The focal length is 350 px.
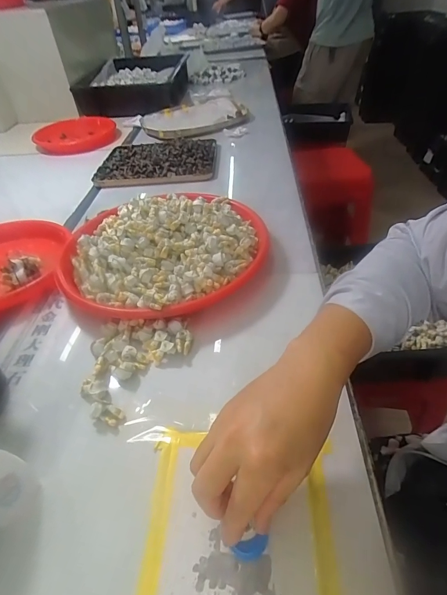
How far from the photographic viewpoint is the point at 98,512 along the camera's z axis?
27.6 cm

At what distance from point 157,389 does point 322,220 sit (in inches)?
53.02

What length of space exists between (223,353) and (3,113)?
113.8 centimetres

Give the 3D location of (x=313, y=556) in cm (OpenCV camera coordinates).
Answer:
(6.3, 18.2, 24.6)

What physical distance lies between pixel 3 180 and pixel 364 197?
4.547 ft

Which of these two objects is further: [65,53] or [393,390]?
[65,53]

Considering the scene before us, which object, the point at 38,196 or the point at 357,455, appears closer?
the point at 357,455

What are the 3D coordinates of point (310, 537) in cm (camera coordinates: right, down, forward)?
(6.3, 17.4, 25.4)

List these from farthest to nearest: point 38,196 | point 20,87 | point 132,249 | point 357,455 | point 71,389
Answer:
point 38,196, point 20,87, point 132,249, point 71,389, point 357,455

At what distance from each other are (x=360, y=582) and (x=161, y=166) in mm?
725

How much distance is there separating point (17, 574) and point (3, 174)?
4.502ft

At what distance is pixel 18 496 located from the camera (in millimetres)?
275

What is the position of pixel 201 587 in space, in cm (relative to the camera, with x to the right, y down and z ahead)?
(-1.5, 19.4, 23.5)

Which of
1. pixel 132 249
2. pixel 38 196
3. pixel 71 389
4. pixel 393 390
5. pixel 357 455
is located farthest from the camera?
pixel 38 196

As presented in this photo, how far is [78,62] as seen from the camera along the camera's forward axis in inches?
56.51

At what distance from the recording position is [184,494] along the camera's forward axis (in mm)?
278

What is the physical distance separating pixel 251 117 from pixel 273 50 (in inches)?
62.91

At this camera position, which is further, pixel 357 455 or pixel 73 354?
pixel 73 354

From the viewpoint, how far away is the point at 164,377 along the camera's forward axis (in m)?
0.370

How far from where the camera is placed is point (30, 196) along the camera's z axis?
135.2 centimetres

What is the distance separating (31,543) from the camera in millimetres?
265

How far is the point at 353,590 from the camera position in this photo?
232 millimetres

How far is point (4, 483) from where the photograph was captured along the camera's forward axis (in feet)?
0.864
